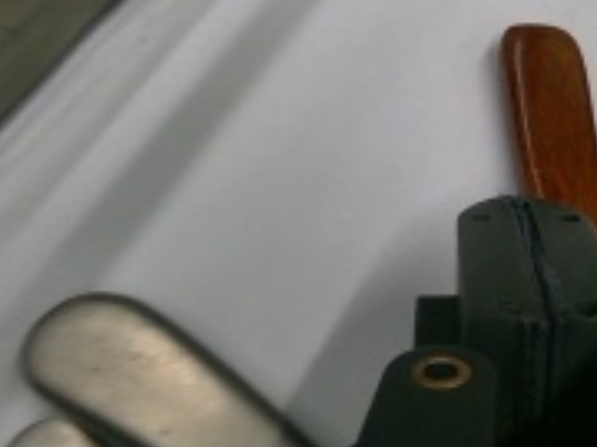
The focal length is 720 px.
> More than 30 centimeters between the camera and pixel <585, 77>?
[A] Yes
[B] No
B
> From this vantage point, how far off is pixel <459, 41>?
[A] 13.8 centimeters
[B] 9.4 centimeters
A
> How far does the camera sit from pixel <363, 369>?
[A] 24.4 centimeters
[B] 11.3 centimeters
B
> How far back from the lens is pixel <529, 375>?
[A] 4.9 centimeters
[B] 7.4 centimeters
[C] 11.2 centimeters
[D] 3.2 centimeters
B
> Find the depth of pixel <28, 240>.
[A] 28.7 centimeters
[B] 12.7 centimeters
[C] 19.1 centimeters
B
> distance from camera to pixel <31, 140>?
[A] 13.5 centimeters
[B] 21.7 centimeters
A
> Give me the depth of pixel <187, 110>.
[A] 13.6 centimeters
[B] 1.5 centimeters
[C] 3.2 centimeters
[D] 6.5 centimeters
A
